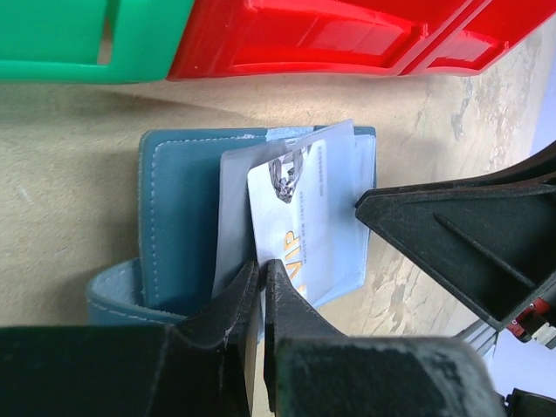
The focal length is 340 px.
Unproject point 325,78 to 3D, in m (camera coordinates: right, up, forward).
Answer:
(0.024, 0.068, 0.176)

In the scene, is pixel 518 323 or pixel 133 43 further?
pixel 518 323

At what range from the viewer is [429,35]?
14.2 cm

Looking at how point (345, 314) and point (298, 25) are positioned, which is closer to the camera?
point (298, 25)

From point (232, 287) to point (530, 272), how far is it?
0.419ft

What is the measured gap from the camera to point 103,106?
0.107 m

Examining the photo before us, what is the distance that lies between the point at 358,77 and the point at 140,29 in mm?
149

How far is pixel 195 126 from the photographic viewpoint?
13.1cm

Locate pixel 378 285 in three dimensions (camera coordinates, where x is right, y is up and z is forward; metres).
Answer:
(0.078, -0.060, 0.263)

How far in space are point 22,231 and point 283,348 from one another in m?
0.101

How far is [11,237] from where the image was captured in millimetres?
97

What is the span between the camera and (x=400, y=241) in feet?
0.530

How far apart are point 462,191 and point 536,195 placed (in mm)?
29

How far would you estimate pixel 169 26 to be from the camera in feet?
0.242

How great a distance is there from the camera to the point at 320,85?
0.573ft

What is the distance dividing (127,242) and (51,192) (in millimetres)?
29

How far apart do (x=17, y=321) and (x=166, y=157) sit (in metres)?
0.067

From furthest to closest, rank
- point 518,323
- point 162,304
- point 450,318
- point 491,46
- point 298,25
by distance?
point 450,318 → point 491,46 → point 518,323 → point 162,304 → point 298,25

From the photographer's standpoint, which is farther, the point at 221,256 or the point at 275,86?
the point at 275,86

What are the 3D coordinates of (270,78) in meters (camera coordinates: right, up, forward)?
(-0.004, 0.058, 0.151)

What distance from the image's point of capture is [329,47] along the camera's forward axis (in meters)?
0.119

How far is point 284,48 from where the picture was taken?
4.12 inches

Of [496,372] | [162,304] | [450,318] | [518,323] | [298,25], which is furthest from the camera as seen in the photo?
[496,372]
